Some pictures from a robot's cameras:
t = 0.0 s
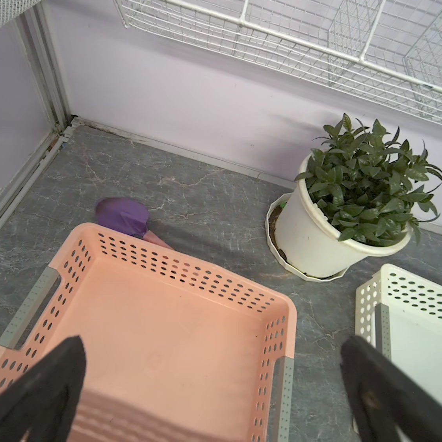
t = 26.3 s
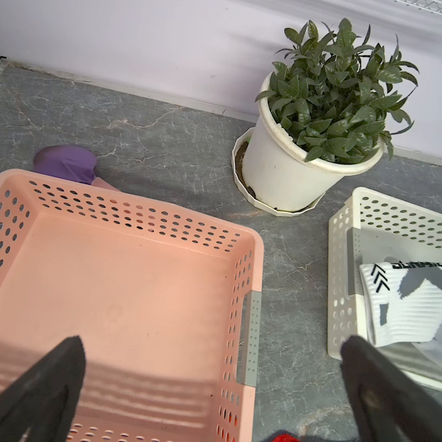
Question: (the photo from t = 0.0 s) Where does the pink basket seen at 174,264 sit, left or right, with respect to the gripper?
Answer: left

